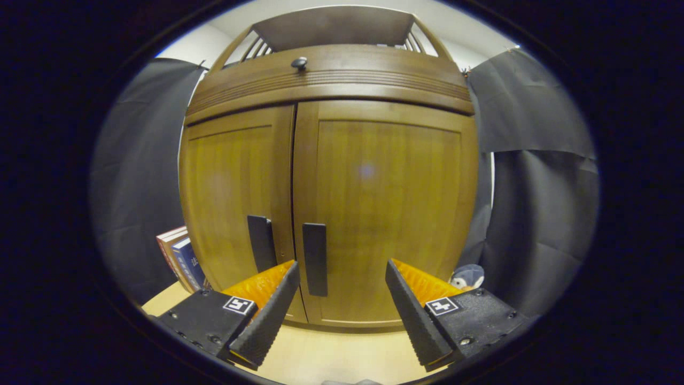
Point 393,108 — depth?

0.200 m

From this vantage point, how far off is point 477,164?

0.202 m

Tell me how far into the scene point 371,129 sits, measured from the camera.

0.210 m

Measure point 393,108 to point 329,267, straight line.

0.290 m

